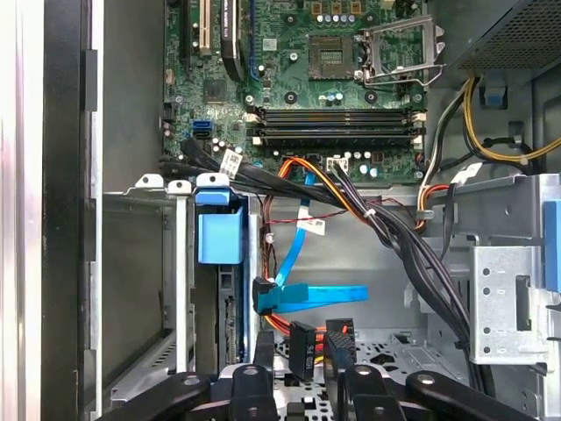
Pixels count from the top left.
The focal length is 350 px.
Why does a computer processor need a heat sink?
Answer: It carries heat away from the processor so that it doesn't overheat.
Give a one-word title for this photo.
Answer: Electronics
Going by depth from the camera, is pixel x=374, y=255 the nearer one relative to pixel x=184, y=278? Return a boolean.
Answer: False
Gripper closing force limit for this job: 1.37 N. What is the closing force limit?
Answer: The gripper closing force limit is 1.37 N.
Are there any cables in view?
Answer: Yes, several cables.
depth from camera for the black power connector located at x=302, y=350
Round it. Tell me briefly.
Answer: The depth is 16cm.
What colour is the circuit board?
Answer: Green
